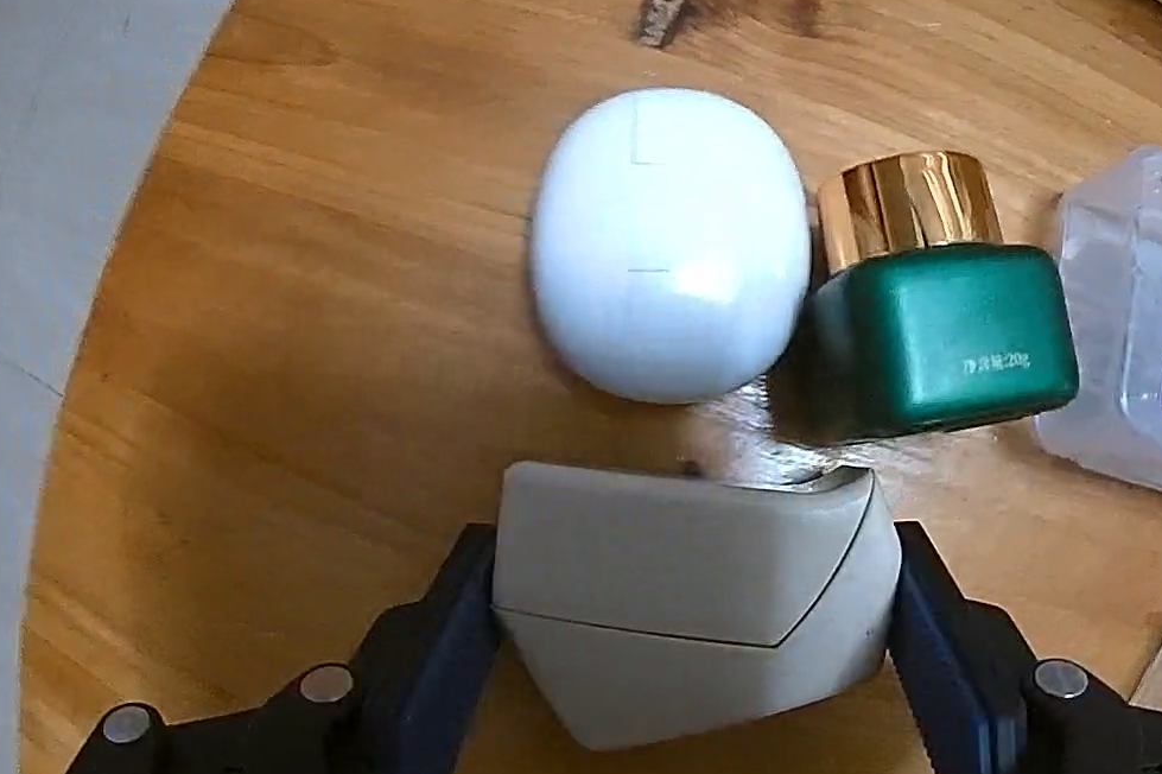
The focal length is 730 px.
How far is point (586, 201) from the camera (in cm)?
10.8
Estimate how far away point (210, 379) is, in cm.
11.8
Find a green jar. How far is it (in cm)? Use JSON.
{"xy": [940, 327], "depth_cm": 9.5}
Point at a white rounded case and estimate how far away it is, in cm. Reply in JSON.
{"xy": [668, 247], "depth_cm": 10.5}
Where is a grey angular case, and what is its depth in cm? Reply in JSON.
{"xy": [685, 603], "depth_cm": 9.5}
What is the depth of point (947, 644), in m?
0.083
